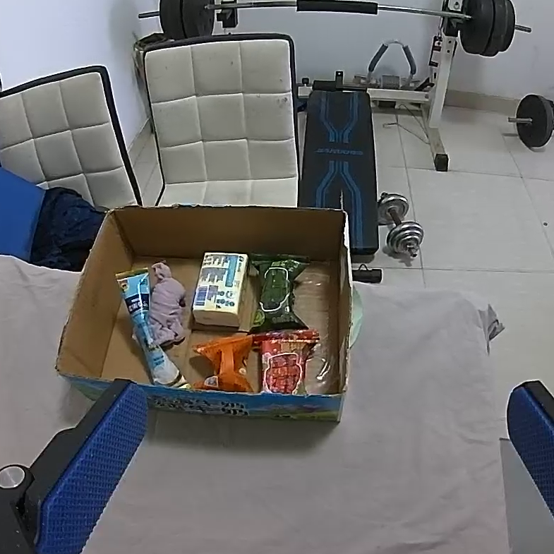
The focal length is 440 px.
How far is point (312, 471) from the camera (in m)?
0.439
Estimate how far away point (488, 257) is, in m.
1.552
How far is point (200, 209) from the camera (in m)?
0.545
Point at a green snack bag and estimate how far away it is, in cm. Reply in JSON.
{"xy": [279, 272], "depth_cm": 54.4}
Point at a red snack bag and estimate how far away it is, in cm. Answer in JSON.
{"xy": [287, 351], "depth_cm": 49.5}
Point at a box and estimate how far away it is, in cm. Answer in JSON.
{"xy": [99, 351], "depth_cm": 49.5}
